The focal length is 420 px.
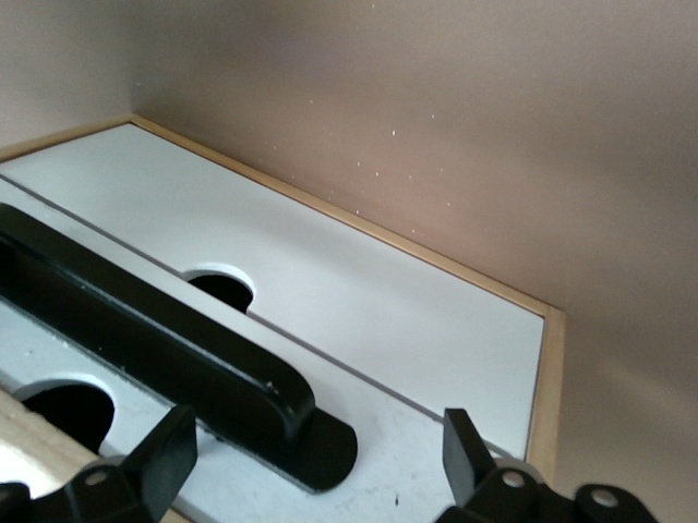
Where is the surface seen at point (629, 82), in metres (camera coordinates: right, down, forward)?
(0.119, -0.078, 0.179)

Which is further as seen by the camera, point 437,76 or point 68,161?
point 68,161

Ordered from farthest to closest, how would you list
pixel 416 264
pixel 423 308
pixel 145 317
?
pixel 416 264
pixel 423 308
pixel 145 317

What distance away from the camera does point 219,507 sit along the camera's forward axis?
140 mm

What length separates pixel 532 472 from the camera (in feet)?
0.373

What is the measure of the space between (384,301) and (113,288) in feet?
0.424

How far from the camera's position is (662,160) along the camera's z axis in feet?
0.621

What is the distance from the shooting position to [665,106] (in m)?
0.178

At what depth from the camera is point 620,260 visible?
22.0cm

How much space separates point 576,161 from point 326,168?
5.63 inches

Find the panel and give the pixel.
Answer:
[436, 459]

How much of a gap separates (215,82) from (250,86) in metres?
0.028

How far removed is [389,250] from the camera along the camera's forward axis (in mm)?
264

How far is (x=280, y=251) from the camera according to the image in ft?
0.801

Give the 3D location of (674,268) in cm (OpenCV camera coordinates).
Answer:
(16.2, 0.3, 21.0)

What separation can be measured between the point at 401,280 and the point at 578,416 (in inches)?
6.31

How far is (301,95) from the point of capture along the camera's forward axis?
9.98 inches

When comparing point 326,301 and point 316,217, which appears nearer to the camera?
point 326,301
